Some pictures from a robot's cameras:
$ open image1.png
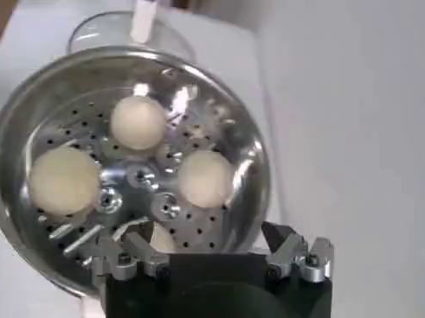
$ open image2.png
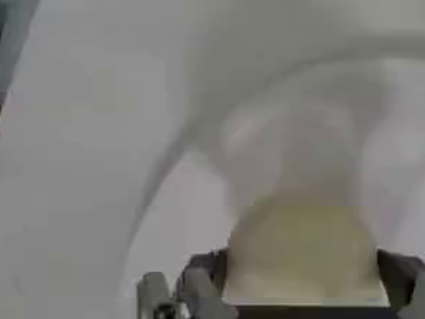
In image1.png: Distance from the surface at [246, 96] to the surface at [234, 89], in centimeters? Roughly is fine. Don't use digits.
four centimetres

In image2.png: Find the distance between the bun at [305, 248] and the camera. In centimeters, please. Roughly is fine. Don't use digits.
twenty centimetres

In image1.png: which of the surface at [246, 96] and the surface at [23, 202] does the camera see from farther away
the surface at [246, 96]

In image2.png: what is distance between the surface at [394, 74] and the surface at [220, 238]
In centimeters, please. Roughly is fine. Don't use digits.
fifteen centimetres

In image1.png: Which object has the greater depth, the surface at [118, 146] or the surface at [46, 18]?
the surface at [46, 18]

